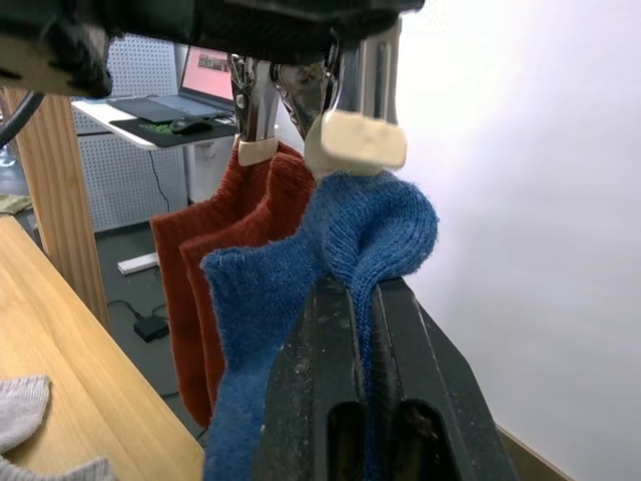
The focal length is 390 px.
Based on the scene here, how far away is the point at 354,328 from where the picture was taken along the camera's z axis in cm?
7.1

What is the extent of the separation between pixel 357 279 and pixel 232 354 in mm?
47

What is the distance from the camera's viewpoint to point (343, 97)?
0.088 meters

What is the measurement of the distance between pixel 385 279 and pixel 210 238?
3.93 inches

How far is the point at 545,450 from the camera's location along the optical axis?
83.8 centimetres

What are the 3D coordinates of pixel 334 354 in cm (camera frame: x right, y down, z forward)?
(0.3, 2.0, 6.6)

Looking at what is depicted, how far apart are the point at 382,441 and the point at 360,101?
0.226 feet

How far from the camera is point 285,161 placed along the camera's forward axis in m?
0.153

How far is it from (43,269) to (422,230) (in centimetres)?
41.3

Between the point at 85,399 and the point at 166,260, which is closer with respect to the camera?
the point at 166,260

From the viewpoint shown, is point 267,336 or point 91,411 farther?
point 91,411

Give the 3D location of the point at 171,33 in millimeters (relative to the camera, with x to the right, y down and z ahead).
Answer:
(-32, -44, 86)

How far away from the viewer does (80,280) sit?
41.6 cm

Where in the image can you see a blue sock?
[301,291]

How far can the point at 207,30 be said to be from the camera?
0.085 meters

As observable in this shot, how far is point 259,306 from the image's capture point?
10.8 cm

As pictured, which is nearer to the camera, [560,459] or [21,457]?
[21,457]

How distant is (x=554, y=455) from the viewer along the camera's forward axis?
2.713 feet
